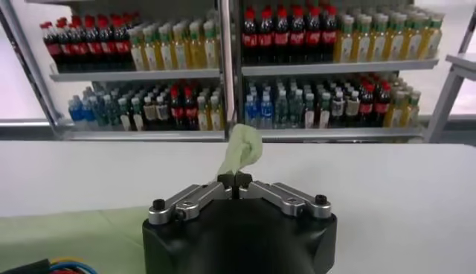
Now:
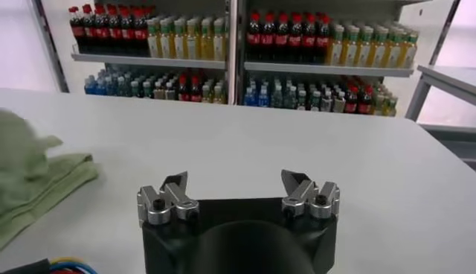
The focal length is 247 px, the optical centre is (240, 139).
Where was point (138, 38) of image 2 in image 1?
[120, 51]
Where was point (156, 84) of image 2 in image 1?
[146, 100]
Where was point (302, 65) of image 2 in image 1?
[308, 66]
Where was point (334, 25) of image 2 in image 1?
[341, 16]
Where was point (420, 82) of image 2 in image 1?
[450, 75]
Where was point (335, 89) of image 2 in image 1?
[347, 88]
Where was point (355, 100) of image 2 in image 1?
[371, 99]
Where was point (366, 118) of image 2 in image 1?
[412, 149]
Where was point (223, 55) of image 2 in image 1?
[217, 61]
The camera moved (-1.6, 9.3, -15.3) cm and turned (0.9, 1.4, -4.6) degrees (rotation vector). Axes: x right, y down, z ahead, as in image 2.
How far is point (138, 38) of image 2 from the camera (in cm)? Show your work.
In image 1: (120, 51)
Lens distortion: small
Without the rotation = (120, 51) rotated by (-0.9, -1.4, 4.6) degrees = (121, 45)
Parallax in x = 121 - 138 = -17 px
Pixels from centre = 121 - 240 = -119 px
Depth = (focal length * move right - pixels from centre * move ahead) / parallax = (247 * (-1.6) - (-119) * (-15.3)) / (-17) = (-395.2 - 1820.7) / (-17) = -2215.9 / (-17) = 130.3 cm
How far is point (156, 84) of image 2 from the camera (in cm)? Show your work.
In image 1: (146, 100)
Lens distortion: small
Without the rotation = (146, 100) rotated by (-0.9, -1.4, 4.6) degrees = (143, 96)
Parallax in x = 143 - 156 = -13 px
Pixels from centre = 143 - 240 = -97 px
Depth = (focal length * move right - pixels from centre * move ahead) / parallax = (247 * (-1.6) - (-97) * (-15.3)) / (-13) = (-395.2 - 1484.1) / (-13) = -1879.3 / (-13) = 144.6 cm
